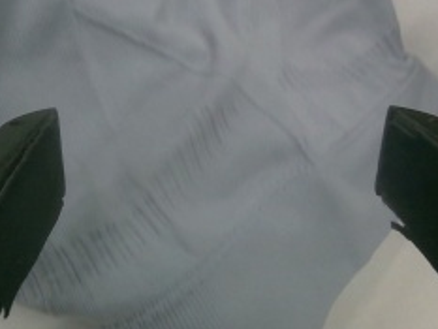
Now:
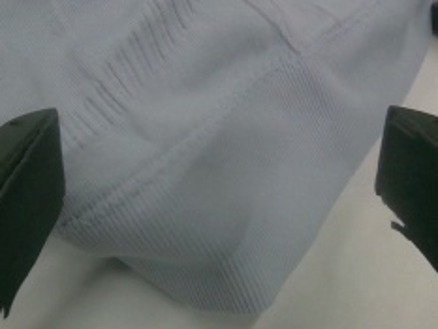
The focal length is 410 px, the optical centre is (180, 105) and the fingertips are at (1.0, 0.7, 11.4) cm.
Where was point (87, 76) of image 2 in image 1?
[137, 185]
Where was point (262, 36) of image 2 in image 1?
[283, 149]
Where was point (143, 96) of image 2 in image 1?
[184, 207]
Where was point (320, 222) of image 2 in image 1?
[327, 313]
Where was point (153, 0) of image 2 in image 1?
[195, 117]
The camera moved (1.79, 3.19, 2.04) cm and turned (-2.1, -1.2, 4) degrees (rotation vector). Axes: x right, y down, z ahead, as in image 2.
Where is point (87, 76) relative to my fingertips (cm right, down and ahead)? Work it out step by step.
Match in image 1: (137, 185)
Lens distortion: small
Without the rotation = (137, 185) rotated by (2.1, 1.2, -4) degrees = (151, 172)
Parallax in y = 172 - 76 = 96 px
Pixels from centre = 172 - 105 = 67 px
Depth = (focal length * move down - pixels from centre * move ahead) / parallax = (410 * 3.19 - 67 * 2.04) / 96 = (1307.9 - 136.68) / 96 = 1171.22 / 96 = 12.2 cm
Right of the camera = (x - centre x) * depth / focal length = (87 - 180) * 12.2 / 410 = -2.8 cm
Down from the camera = (y - centre y) * depth / focal length = (76 - 105) * 12.2 / 410 = -0.9 cm
Offset = (right, down, depth) - fingertips = (-2.8, -0.9, 12.2) - (1.0, 0.7, 11.4) = (-3.8, -1.6, 0.8) cm
Between the fingers? maybe
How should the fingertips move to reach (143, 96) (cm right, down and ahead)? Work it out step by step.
Match in image 1: (184, 207)
Lens distortion: small
Without the rotation = (184, 207) rotated by (2.1, 1.2, -4) degrees = (199, 190)
Parallax in y = 190 - 96 = 94 px
Pixels from centre = 190 - 105 = 85 px
Depth = (focal length * move down - pixels from centre * move ahead) / parallax = (410 * 3.19 - 85 * 2.04) / 94 = (1307.9 - 173.4) / 94 = 1134.5 / 94 = 12.1 cm
Right of the camera = (x - centre x) * depth / focal length = (143 - 180) * 12.1 / 410 = -1.1 cm
Down from the camera = (y - centre y) * depth / focal length = (96 - 105) * 12.1 / 410 = -0.3 cm
Offset = (right, down, depth) - fingertips = (-1.1, -0.3, 12.1) - (1.0, 0.7, 11.4) = (-2.1, -1.0, 0.7) cm
Between the fingers? maybe
